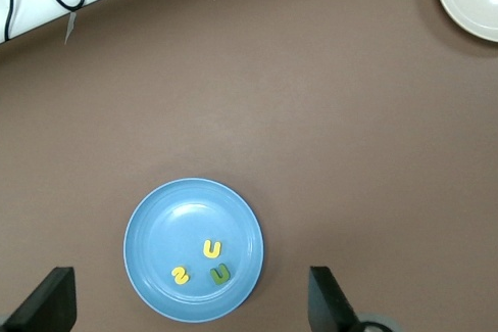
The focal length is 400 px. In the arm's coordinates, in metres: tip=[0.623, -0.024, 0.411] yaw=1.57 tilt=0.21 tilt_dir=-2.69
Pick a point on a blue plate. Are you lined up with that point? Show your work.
Blue plate: pixel (159, 224)
Spot straight below the gripper: (238, 196)
Offset right in the image ≈ -0.117 m
Offset up in the image ≈ -0.041 m
Image right, in the arm's axes = (cos(yaw), sin(yaw)) = (cos(1.57), sin(1.57)) = (0.001, 1.000)
Image up, in the arm's axes = (-sin(yaw), cos(yaw)) = (-1.000, 0.001)
Move = offset right × image right + offset up × image up = -0.117 × (0.001, 1.000) + (-0.041) × (-1.000, 0.001) = (0.041, -0.117) m
Goal = tip + move = (0.623, -0.024) + (0.041, -0.117) = (0.664, -0.141) m
Distance to move = √(0.041² + (-0.117)²) = 0.124 m
Lined up (within 0.02 m)? 0.124 ≥ 0.02, so no
